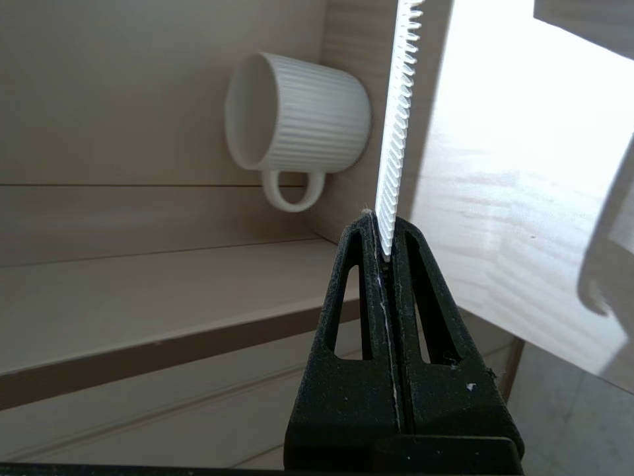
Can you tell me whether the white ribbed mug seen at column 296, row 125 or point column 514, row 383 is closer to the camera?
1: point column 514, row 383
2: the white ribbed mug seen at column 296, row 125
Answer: 2
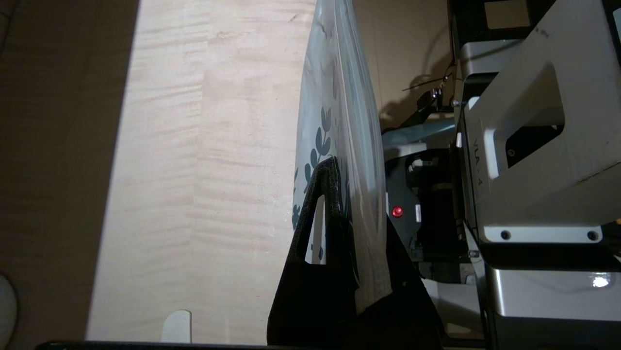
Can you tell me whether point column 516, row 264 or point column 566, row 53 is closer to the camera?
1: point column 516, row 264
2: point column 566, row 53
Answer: 2
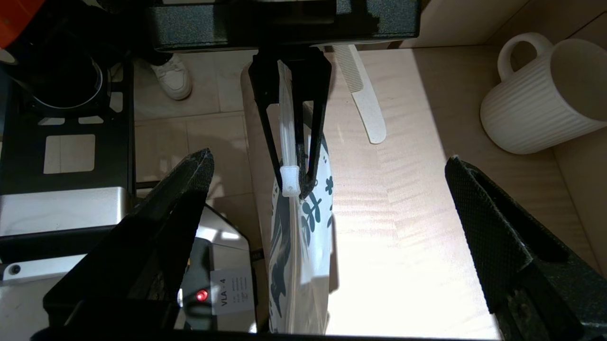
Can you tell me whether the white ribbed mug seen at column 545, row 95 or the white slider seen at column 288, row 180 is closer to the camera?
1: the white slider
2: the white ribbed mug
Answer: 1
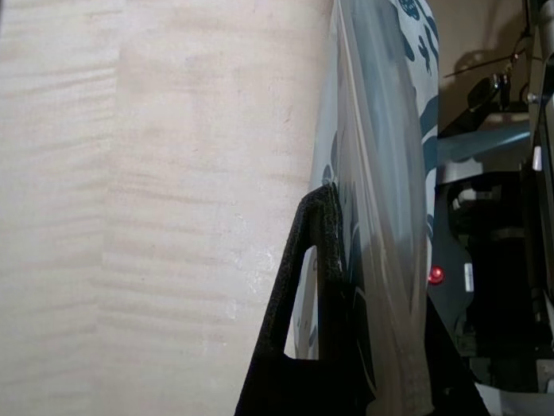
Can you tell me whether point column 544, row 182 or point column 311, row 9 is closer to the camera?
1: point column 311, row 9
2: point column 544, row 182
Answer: 1
